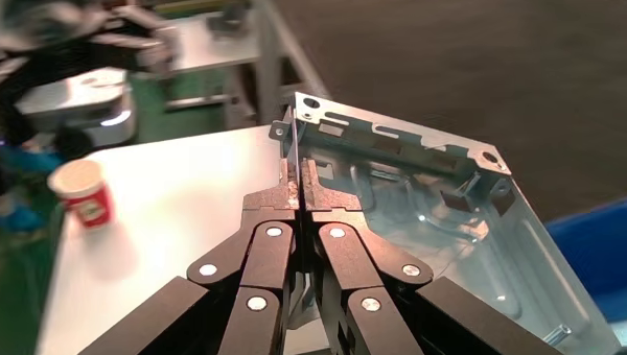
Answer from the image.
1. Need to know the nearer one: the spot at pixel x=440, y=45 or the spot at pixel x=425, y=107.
the spot at pixel x=425, y=107
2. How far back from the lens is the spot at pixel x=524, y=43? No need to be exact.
~696 millimeters
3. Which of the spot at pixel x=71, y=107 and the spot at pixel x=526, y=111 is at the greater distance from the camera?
the spot at pixel x=71, y=107
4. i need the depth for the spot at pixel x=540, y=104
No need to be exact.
~571 millimeters
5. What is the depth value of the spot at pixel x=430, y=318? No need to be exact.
~96 millimeters
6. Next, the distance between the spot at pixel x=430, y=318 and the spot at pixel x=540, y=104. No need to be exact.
~548 millimeters
